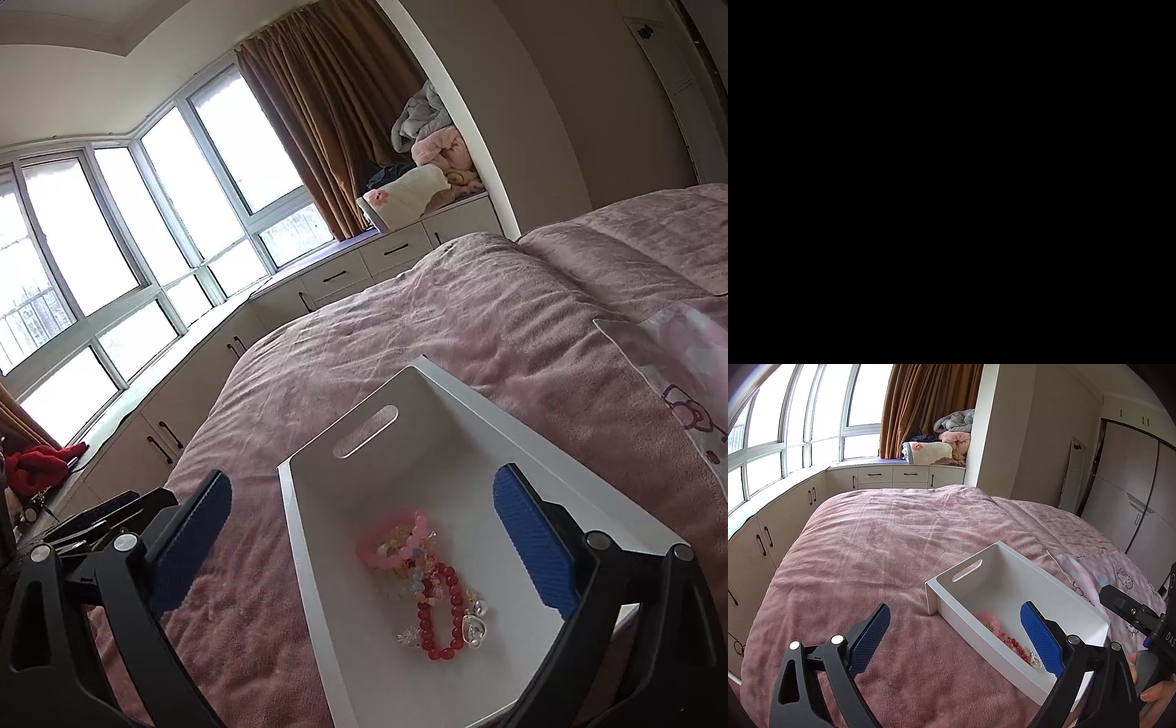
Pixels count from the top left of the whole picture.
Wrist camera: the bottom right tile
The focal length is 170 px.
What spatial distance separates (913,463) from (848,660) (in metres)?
1.673

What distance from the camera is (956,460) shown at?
1582 mm

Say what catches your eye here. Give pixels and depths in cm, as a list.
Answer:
- pink fuzzy bed blanket [885, 538]: 45.8 cm

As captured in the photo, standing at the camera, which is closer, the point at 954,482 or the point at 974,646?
the point at 974,646

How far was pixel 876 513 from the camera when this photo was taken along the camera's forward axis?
0.557 meters

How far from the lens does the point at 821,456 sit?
4.831 ft

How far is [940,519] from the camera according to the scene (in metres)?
0.590

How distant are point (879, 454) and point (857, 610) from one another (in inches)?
85.77

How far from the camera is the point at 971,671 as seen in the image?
0.760 ft

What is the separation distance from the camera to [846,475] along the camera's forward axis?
128.9cm

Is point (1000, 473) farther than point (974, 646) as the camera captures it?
Yes

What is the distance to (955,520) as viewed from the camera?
588mm

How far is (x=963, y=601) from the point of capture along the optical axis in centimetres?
35.0

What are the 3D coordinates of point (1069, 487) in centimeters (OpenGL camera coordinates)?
(148.2, 89.6, -170.5)

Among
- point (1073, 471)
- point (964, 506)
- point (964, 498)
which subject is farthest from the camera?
point (1073, 471)

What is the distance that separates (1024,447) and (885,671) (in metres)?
1.848

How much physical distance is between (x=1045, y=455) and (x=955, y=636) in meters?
1.937

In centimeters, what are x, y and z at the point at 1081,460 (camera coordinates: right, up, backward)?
(169.4, 127.7, -153.6)
